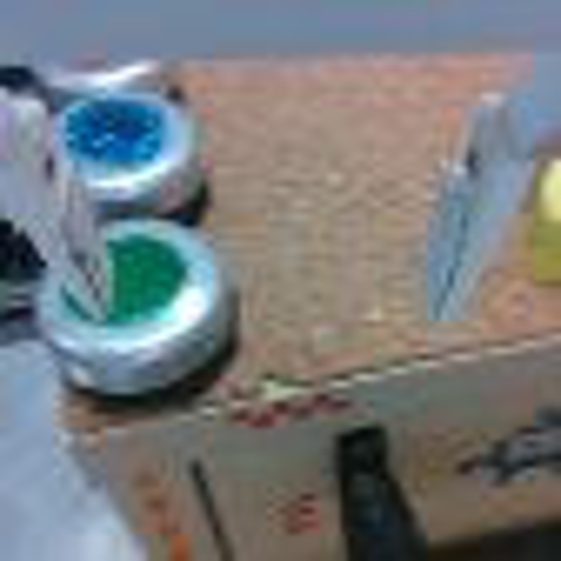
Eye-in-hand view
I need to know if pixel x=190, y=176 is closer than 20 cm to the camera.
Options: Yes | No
No
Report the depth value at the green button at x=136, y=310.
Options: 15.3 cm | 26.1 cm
26.1 cm
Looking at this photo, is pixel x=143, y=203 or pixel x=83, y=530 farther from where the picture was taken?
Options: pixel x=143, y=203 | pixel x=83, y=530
pixel x=83, y=530
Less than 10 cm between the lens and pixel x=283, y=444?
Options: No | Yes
No
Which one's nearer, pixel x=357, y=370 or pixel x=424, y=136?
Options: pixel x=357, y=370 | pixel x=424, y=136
pixel x=357, y=370
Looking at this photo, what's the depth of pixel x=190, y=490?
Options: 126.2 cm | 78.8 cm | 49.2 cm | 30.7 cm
30.7 cm
